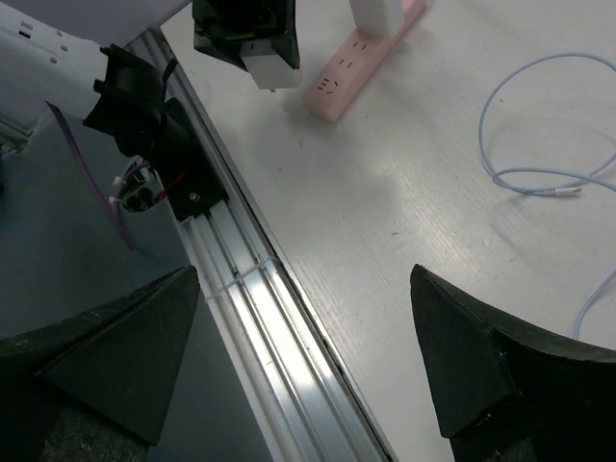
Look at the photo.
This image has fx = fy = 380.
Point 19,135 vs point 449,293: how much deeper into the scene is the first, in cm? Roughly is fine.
54 centimetres
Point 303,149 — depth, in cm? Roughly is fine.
45 centimetres
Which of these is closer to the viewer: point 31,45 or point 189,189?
point 31,45
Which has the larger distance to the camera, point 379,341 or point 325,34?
point 325,34
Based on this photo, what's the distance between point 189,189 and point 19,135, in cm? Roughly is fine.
41 centimetres
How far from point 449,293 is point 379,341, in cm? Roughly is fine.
25 centimetres
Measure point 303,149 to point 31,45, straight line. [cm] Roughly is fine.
27 centimetres
